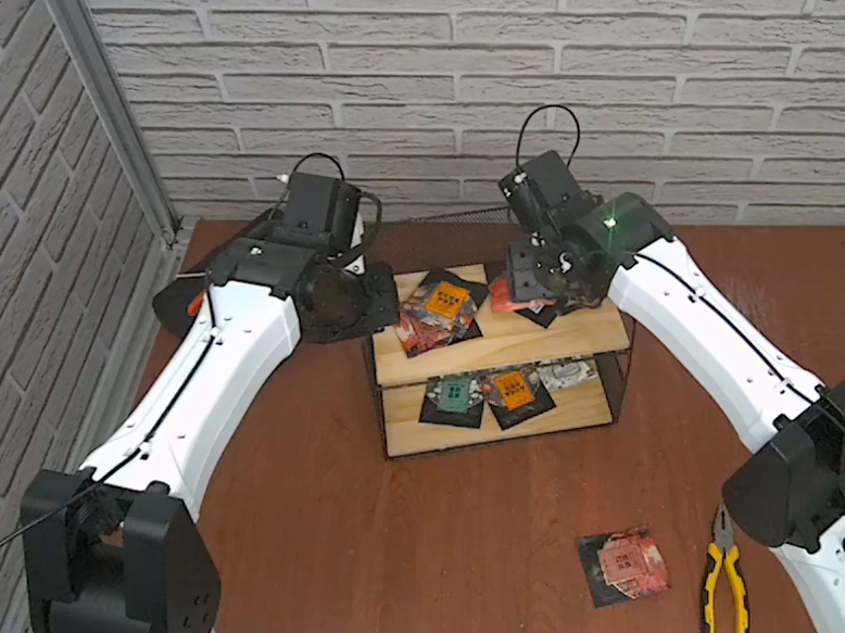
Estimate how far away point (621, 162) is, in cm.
117.7
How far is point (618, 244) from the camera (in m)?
0.649
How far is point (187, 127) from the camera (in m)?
1.129
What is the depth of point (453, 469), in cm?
97.1
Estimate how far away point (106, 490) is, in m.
0.454
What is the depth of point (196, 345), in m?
0.537
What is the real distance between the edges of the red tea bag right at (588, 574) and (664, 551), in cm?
9.1
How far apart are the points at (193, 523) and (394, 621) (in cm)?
45.7
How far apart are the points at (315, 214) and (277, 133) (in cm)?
53.5
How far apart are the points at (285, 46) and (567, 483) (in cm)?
67.0
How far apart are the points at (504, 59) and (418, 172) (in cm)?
23.3
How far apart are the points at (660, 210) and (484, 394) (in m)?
0.452
